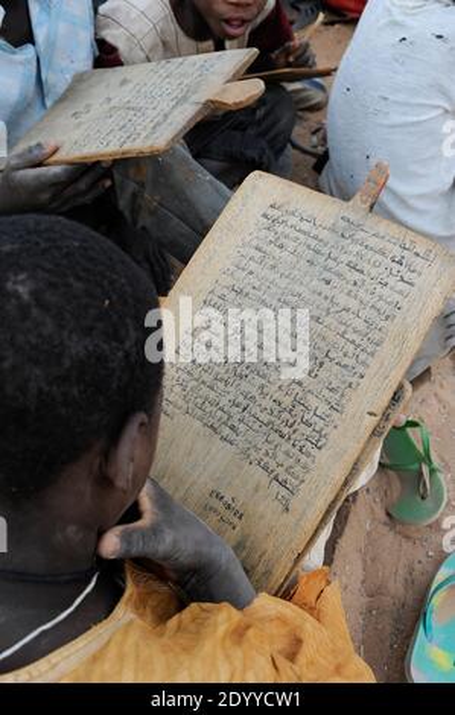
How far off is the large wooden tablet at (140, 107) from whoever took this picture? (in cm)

148.9 cm.

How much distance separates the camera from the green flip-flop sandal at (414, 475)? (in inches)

71.3 in.

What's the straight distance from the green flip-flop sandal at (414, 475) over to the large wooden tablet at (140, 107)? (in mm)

697 mm.

